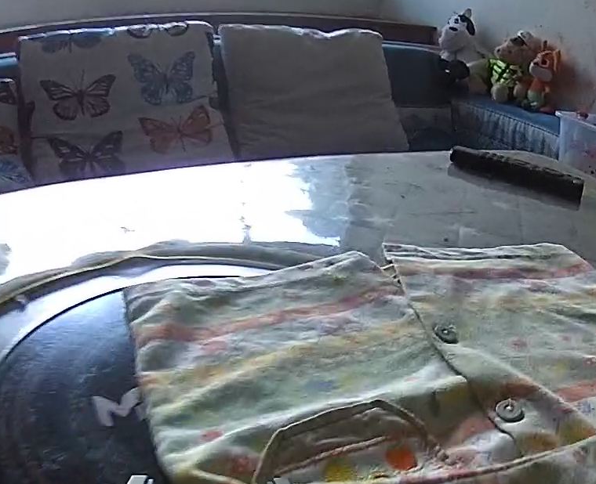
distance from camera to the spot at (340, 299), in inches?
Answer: 14 inches.
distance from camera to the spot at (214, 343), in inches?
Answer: 12 inches.
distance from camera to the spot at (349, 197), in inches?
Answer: 21 inches.
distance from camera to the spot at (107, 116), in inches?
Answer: 64 inches.
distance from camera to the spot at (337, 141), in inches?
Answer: 75 inches.
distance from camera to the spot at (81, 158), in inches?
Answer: 63 inches.
